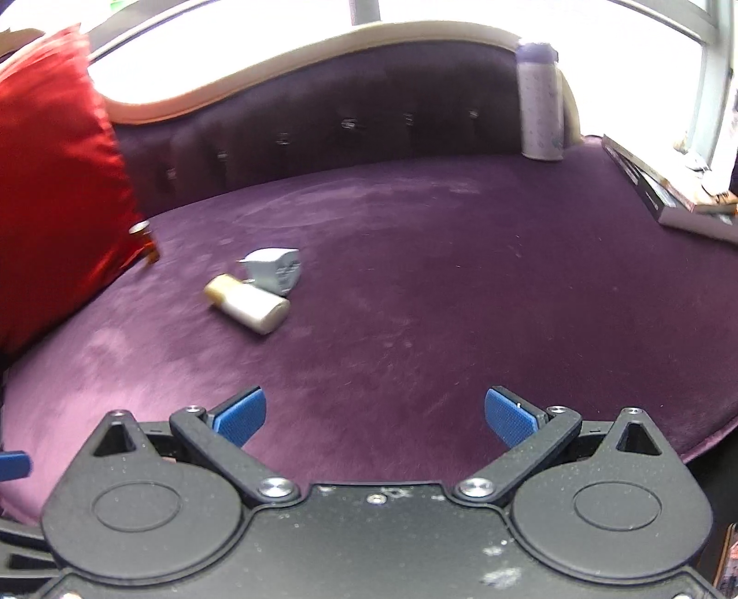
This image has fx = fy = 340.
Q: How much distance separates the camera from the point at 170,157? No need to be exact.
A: It's roughly 17 inches from the lens.
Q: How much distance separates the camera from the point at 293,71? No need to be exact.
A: It's roughly 16 inches from the lens.
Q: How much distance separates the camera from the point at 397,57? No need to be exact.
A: It's roughly 15 inches from the lens.
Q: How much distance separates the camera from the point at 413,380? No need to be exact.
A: It's roughly 9 inches from the lens.
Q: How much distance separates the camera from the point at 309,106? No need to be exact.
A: It's roughly 16 inches from the lens.
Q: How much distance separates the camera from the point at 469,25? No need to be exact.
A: It's roughly 15 inches from the lens.
